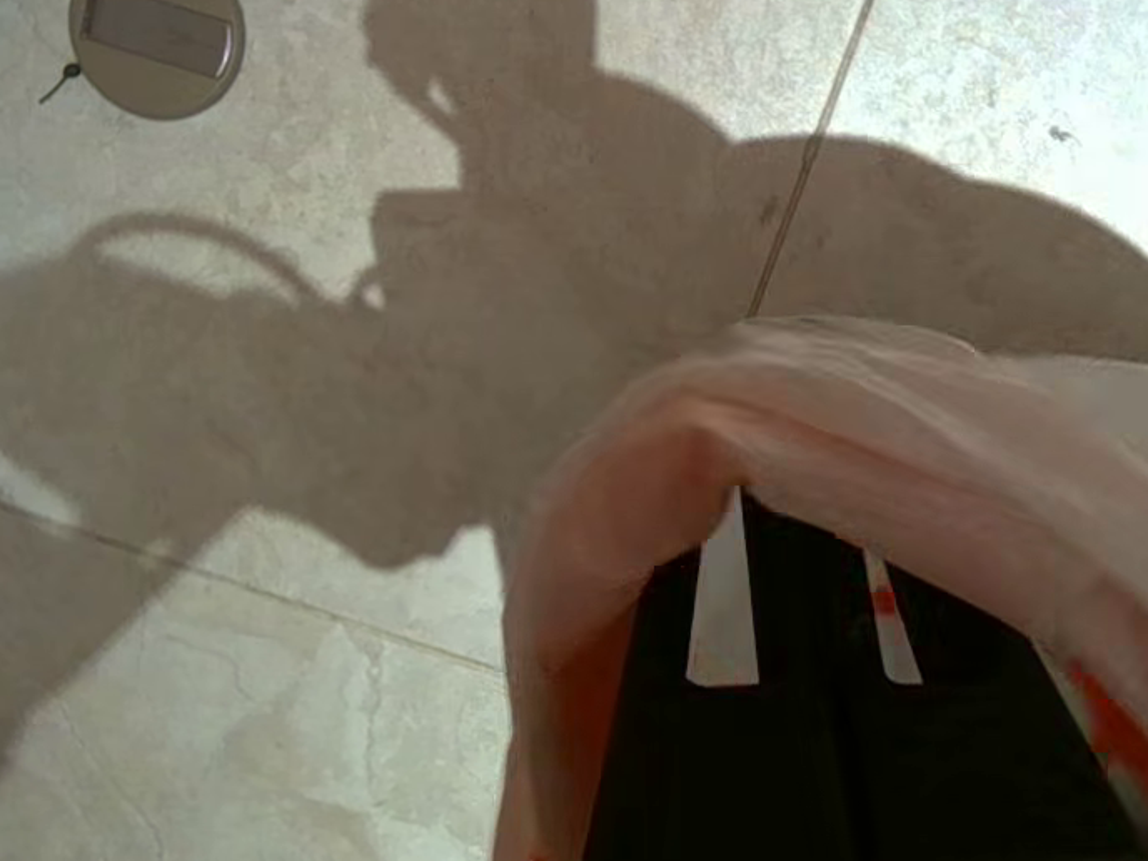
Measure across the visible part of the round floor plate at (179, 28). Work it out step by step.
Physical size ≈ 6.1 cm
Edge pixels: (70, 28), (244, 28)
Size in the image = 244 − 70 = 174 px
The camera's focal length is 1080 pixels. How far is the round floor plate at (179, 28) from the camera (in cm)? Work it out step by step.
Distance = focal length × physical size ÷ size in the image = 1080 × 6.1 ÷ 174 = 37.9 cm
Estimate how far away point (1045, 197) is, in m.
0.37
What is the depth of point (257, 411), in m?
0.40
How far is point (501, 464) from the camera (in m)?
0.40
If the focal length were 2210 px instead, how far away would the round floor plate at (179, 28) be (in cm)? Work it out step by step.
Distance = focal length × physical size ÷ size in the image = 2210 × 6.1 ÷ 174 = 77.5 cm
